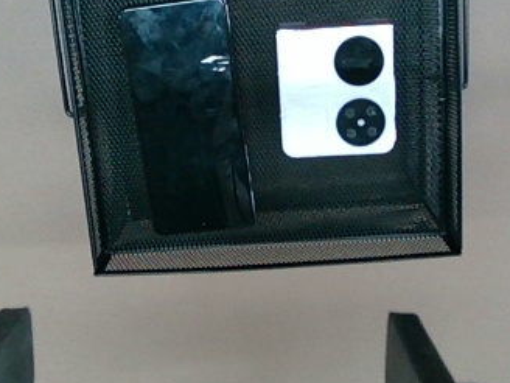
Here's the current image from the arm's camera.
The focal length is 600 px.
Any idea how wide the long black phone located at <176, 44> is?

67 millimeters or so.

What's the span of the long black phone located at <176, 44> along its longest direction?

Roughly 156 millimeters at its longest.

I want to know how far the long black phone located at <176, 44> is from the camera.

388 millimeters.

